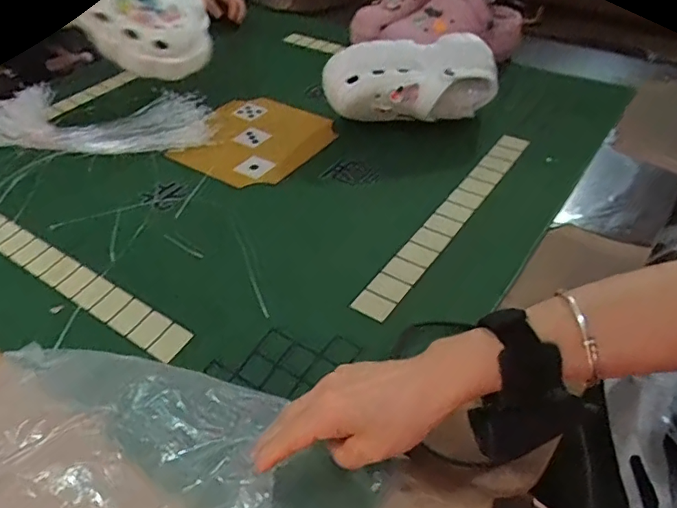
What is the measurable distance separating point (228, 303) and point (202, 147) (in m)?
0.33

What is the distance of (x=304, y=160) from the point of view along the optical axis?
778 mm

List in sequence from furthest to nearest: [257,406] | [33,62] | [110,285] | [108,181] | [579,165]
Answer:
1. [33,62]
2. [579,165]
3. [108,181]
4. [110,285]
5. [257,406]

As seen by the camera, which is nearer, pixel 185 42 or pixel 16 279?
pixel 16 279

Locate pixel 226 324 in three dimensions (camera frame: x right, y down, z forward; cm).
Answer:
(-11.6, 7.2, 54.5)

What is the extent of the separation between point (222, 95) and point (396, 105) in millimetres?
655

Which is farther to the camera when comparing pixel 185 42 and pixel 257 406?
pixel 185 42

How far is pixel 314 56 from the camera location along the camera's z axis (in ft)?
3.62

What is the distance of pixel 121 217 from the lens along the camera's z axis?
674mm

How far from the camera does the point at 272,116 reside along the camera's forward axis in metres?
0.87

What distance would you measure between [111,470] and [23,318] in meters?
0.26

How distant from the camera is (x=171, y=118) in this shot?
83.6 centimetres

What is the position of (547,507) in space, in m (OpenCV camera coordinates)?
(0.266, 0.322, 0.672)

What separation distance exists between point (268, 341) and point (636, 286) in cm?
32.8

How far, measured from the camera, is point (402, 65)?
750mm

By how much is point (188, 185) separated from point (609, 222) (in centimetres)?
57.4

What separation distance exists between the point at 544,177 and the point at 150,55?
2.257 ft

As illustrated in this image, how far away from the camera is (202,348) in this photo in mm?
533

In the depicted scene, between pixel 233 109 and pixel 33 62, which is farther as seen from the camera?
pixel 33 62

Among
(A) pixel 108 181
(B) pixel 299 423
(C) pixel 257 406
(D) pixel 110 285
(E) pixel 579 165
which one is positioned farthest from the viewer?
(E) pixel 579 165

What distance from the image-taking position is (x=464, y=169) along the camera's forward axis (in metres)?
0.78

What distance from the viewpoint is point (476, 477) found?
16.50 inches

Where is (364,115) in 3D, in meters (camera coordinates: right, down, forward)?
(0.040, -0.210, 0.803)
